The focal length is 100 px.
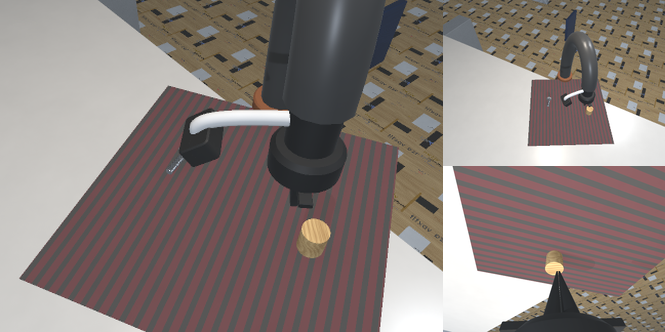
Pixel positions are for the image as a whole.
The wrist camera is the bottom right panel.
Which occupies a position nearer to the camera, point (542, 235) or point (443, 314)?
point (542, 235)

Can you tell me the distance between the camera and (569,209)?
15.4cm

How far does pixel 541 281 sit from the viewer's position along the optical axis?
25.5 cm

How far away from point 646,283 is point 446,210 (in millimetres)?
2126

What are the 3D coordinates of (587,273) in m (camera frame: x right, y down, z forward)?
(0.081, 0.059, 0.234)

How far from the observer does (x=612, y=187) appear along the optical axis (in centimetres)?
13.6

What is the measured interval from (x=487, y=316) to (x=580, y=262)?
429mm

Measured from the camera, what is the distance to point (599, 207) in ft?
0.494

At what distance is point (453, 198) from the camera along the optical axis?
14.7cm

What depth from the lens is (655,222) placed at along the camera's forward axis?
163mm

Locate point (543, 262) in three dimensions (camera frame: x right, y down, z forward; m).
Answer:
(-0.024, 0.031, 0.217)

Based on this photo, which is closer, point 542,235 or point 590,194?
point 590,194

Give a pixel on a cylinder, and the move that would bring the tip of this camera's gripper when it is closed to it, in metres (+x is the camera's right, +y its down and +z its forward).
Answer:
(554, 262), offset (-0.005, -0.007, 0.044)

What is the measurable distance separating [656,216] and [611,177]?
4.15 inches

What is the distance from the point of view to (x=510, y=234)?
179 mm

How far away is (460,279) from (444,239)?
128 millimetres

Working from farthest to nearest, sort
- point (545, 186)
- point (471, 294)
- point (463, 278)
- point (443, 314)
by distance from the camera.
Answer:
point (443, 314)
point (471, 294)
point (463, 278)
point (545, 186)

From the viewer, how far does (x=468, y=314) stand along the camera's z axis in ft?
1.217
